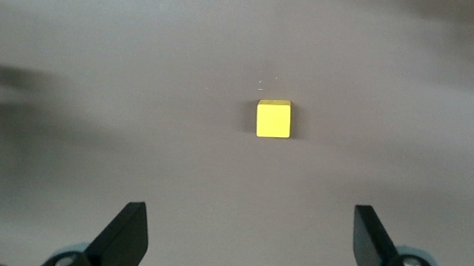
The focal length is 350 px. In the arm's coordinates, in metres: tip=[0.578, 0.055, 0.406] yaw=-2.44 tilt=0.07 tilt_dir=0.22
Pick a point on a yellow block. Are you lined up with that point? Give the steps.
Yellow block: at (275, 119)
Going straight down, the gripper lands at: (282, 105)
Offset right in the image ≈ -0.011 m
Offset up in the image ≈ -0.021 m
Image right, in the arm's axes = (cos(yaw), sin(yaw)) = (cos(-2.44), sin(-2.44)) = (-0.764, -0.645)
Image up, in the arm's axes = (-sin(yaw), cos(yaw)) = (0.645, -0.764)
Move = offset right × image right + offset up × image up = -0.011 × (-0.764, -0.645) + (-0.021) × (0.645, -0.764) = (-0.005, 0.023) m
New position = tip + move = (0.578, 0.055) + (-0.005, 0.023) = (0.573, 0.078) m
Length of the move = √((-0.005)² + 0.023²) = 0.024 m
Lined up (within 0.02 m)? 0.024 ≥ 0.02, so no
